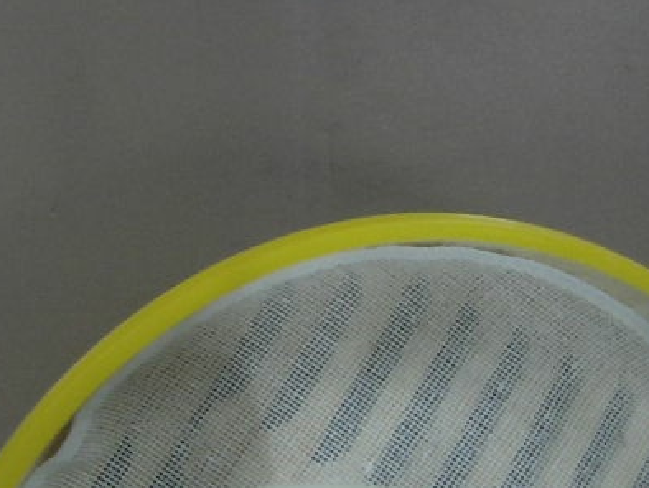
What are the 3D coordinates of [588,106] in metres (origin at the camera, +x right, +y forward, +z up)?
(0.086, 0.254, 0.045)

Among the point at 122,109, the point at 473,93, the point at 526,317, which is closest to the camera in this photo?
the point at 526,317

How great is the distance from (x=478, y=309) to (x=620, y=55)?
112 mm

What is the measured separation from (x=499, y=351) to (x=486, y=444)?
0.024 meters

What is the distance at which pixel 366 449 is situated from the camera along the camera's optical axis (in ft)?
0.653

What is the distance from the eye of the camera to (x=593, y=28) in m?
0.259

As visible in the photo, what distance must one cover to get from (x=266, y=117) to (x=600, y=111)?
0.109 metres

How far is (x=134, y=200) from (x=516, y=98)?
4.94 inches

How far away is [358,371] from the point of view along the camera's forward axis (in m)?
0.201

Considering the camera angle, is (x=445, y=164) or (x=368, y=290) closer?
(x=368, y=290)

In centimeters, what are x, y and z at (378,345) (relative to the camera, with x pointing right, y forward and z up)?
(1.4, 20.3, -2.6)

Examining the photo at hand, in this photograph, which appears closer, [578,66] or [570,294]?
[570,294]

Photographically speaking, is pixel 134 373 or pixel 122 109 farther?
pixel 122 109

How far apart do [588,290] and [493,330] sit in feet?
0.085

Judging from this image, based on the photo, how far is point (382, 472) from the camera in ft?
0.653

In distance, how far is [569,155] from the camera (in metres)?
0.250

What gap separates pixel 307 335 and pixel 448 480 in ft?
0.173

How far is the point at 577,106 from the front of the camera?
9.98 inches

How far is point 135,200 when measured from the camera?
0.224 m

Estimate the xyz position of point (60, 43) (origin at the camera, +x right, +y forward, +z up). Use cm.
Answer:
(-8.0, 22.7, 6.1)

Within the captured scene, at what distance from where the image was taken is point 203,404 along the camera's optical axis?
0.192 m

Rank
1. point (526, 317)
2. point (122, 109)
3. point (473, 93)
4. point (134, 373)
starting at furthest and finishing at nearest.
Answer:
1. point (473, 93)
2. point (122, 109)
3. point (526, 317)
4. point (134, 373)

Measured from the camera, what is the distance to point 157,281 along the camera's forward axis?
8.72 inches
